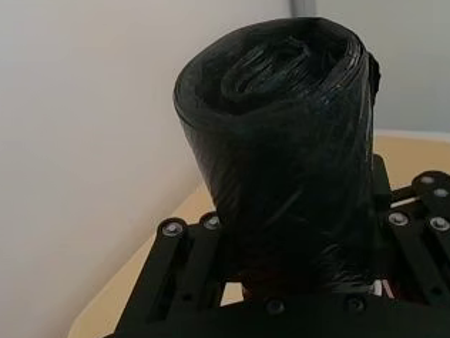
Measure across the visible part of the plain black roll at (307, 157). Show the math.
True span ≈ 4.2 cm
Edges: (195, 157), (370, 157)
Span in pixels = 370 - 195 = 175 px
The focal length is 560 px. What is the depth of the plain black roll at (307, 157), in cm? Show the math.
Depth = focal length · true span / span in pixels = 560 · 4.2 / 175 = 13.4 cm
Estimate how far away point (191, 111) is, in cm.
12.2
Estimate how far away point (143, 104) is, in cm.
48.4
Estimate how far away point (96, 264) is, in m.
0.43
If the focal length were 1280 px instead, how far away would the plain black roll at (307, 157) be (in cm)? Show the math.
Depth = focal length · true span / span in pixels = 1280 · 4.2 / 175 = 30.7 cm
